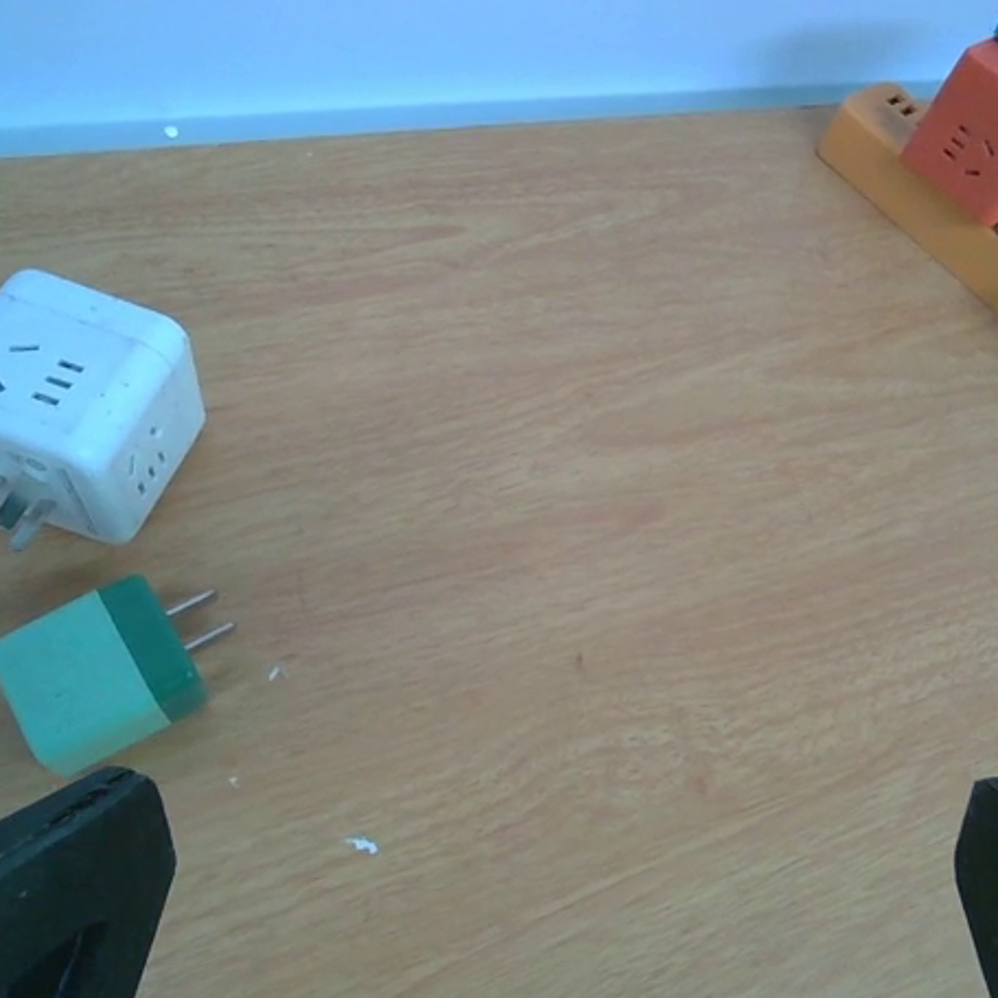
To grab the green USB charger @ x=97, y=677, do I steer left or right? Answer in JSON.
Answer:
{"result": "left"}
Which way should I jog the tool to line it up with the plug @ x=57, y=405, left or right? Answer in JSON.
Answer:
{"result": "left"}
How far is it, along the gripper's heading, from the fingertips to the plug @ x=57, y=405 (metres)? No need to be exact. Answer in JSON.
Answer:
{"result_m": 0.15}
